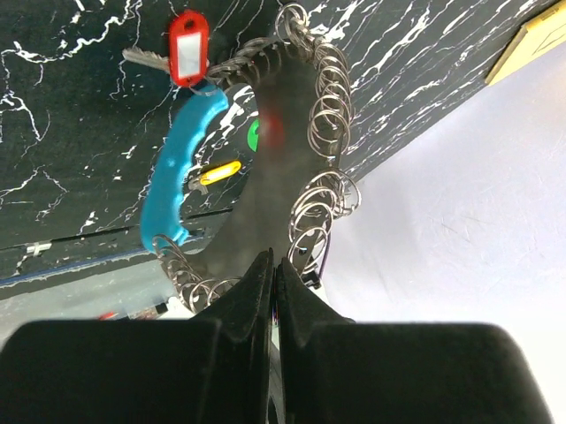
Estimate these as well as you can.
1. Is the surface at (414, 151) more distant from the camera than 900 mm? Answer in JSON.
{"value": false}
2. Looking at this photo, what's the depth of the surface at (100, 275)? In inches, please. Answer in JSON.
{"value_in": 18.6}
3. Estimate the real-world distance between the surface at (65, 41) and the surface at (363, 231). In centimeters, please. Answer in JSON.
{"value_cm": 75.3}
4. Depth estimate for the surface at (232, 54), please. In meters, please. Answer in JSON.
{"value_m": 0.218}
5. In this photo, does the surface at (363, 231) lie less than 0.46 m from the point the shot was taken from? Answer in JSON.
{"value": false}
